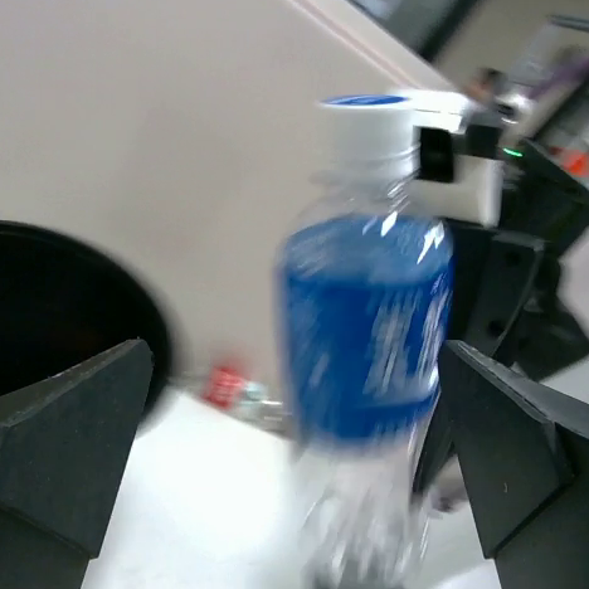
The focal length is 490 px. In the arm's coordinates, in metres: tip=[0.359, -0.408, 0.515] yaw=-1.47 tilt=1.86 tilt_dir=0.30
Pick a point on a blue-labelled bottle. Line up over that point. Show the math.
Blue-labelled bottle: pixel (365, 271)
Where the gripper would land: below the picture
Error right in the picture ≈ 0.005 m
Error up in the picture ≈ 0.014 m
Picture right, in the arm's axes = (cos(yaw), sin(yaw)) = (cos(-1.47), sin(-1.47)) = (0.101, -0.995)
Picture up, in the arm's axes = (-sin(yaw), cos(yaw)) = (0.995, 0.101)
Move = error right · picture right + error up · picture up = 0.005 · (0.101, -0.995) + 0.014 · (0.995, 0.101) = (0.014, -0.004) m
Target = tip + move = (0.359, -0.408) + (0.014, -0.004) = (0.373, -0.412) m
Length of the move = √(0.014² + (-0.004)²) = 0.015 m
Lined up before moving (within 0.02 m)? 0.015 < 0.02, so yes
